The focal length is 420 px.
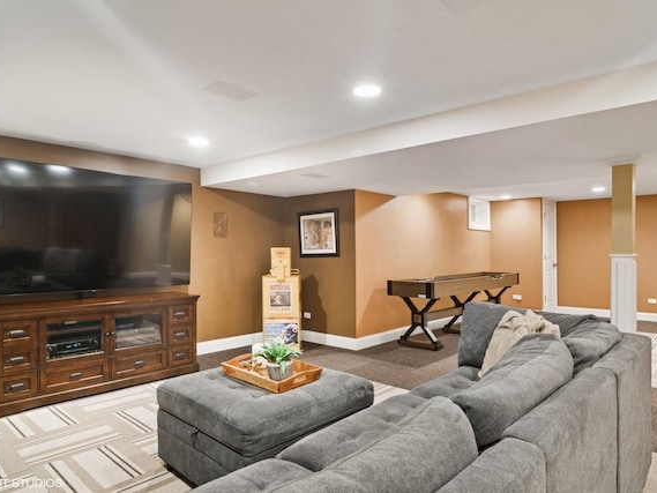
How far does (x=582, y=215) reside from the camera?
794cm

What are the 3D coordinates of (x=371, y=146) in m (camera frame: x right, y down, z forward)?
(0.36, -0.85, 3.56)

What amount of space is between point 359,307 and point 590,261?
513cm

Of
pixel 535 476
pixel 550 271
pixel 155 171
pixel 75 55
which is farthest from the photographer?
pixel 550 271

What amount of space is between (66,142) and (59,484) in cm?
299

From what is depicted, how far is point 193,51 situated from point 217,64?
18cm

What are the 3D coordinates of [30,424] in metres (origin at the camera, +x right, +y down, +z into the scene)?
(-2.20, 1.32, 3.16)

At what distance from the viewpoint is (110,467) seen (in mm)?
2540

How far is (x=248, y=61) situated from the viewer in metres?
2.35

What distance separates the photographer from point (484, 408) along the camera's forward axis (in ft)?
3.97

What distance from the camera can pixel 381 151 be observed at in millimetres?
3497

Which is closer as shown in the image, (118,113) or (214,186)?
(118,113)

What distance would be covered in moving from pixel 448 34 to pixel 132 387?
3.88 metres

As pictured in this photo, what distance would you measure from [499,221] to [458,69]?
654 cm

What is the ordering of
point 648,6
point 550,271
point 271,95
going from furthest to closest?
point 550,271, point 271,95, point 648,6

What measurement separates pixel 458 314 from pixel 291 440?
16.9 feet

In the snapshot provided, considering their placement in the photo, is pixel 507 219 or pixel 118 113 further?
pixel 507 219

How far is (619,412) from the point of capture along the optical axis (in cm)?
168

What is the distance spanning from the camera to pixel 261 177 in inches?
181

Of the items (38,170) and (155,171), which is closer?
(38,170)

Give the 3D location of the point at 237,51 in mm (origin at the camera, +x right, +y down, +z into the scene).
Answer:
(-482, -1032, 2237)

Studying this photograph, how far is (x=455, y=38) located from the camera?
2.08 metres

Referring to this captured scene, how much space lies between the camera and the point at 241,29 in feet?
6.63
